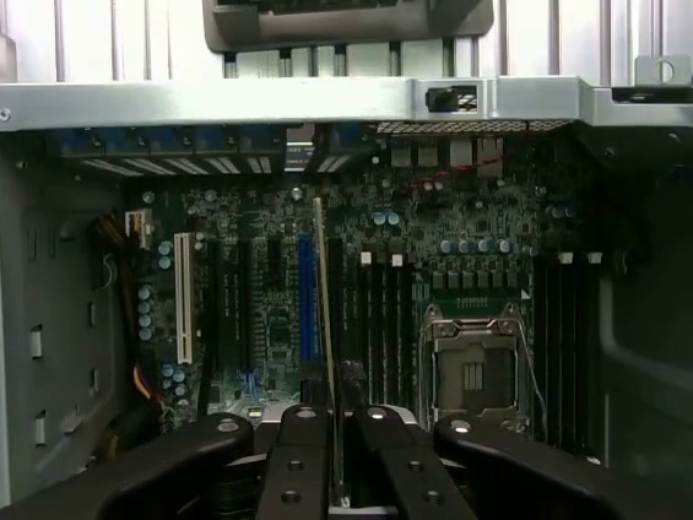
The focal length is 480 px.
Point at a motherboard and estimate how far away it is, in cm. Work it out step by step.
Pixel: (440, 225)
Endpoints: (139, 285), (534, 282)
Span in pixels = sqrt((534 - 139)**2 + (285 - 282)**2) = 395 px
Actual span ~ 27.4 cm
Distance = focal length * actual span / span in pixels = 480 * 27.4 / 395 = 33.3 cm
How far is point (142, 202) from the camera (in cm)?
32.8
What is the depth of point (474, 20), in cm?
34.8
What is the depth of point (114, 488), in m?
0.08
